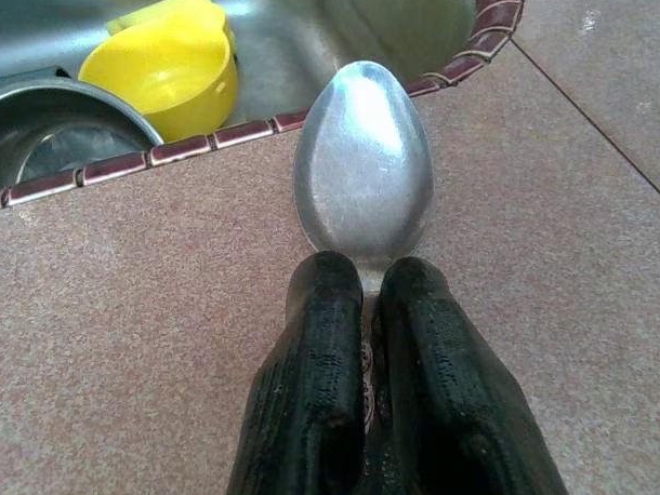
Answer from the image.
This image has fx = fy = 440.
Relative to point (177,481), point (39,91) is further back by 146 mm.
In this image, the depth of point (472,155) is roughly 130 mm.
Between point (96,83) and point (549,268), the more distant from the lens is point (96,83).
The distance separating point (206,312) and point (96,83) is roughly 264 mm.
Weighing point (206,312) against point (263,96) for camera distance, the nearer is point (206,312).
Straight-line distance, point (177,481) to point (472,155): 113 mm.
